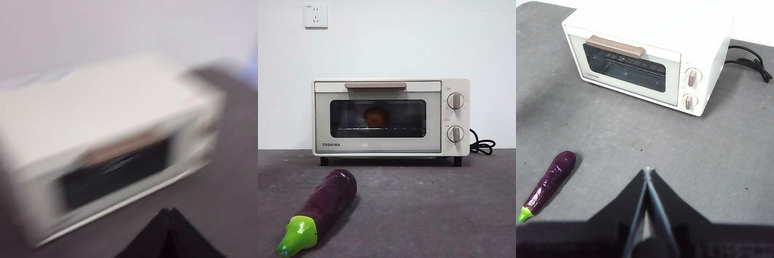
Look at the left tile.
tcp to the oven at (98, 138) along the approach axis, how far The oven at (98, 138) is 0.347 m ahead.
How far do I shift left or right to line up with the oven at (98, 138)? That's 0.101 m to the left.
